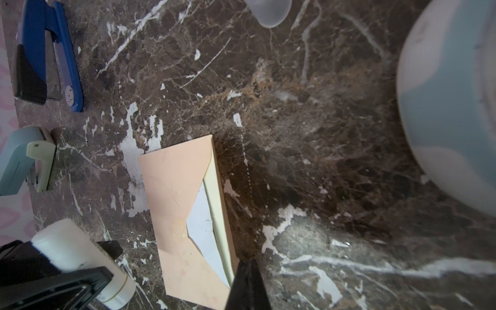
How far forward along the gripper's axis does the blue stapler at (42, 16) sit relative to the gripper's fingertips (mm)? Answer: Approx. 238 mm
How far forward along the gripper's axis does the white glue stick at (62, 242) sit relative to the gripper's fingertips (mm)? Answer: Approx. 28 mm
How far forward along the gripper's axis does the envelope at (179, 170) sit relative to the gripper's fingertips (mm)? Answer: Approx. 89 mm
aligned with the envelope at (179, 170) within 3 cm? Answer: No
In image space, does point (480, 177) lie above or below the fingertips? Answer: Above
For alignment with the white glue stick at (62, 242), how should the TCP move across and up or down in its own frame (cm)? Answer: Left 13.6 cm / down 2.5 cm
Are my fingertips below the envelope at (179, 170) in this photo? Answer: Yes
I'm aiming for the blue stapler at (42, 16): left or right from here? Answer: Left
